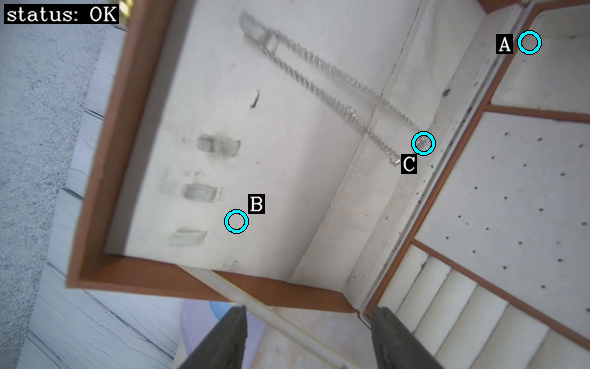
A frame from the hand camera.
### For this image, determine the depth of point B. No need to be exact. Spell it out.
Twelve centimetres

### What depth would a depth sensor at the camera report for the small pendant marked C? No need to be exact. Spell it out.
Fourteen centimetres

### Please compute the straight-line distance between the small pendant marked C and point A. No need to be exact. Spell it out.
Seven centimetres

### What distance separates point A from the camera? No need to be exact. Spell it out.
Twelve centimetres

